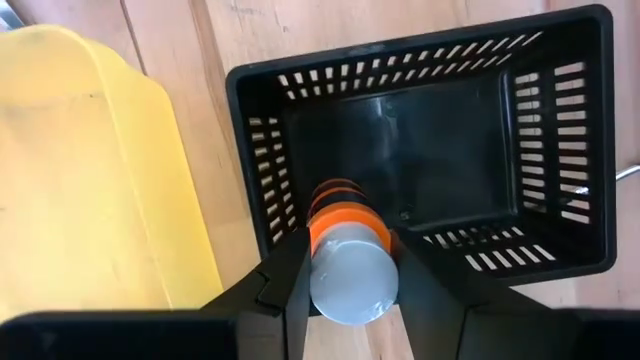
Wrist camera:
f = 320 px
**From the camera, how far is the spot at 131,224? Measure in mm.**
194

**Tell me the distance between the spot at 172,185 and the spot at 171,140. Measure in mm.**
28

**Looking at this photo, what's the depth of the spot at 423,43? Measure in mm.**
127

